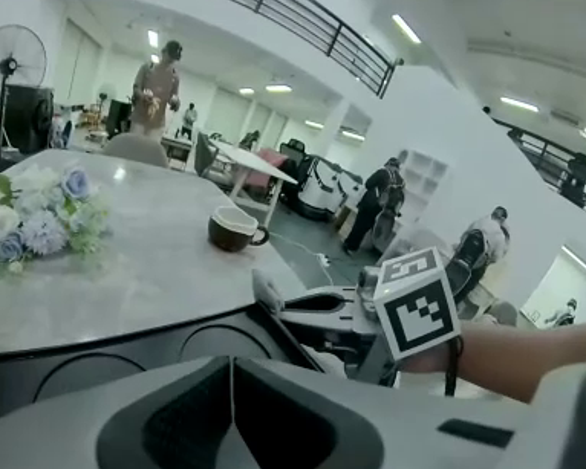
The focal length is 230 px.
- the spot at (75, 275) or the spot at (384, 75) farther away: The spot at (384, 75).
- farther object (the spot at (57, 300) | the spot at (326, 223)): The spot at (326, 223).
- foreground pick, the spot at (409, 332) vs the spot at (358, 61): The spot at (409, 332).
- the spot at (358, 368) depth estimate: 23 centimetres.
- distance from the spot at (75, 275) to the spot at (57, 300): 5 centimetres.
